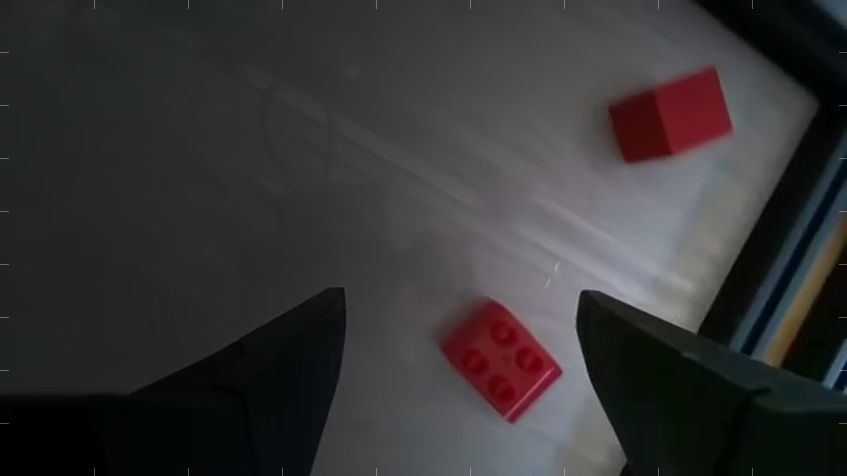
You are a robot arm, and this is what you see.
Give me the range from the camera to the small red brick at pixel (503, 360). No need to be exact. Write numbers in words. Eighteen centimetres
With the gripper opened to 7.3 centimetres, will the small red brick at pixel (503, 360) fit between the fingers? Yep
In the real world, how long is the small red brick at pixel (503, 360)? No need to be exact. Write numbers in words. Five centimetres
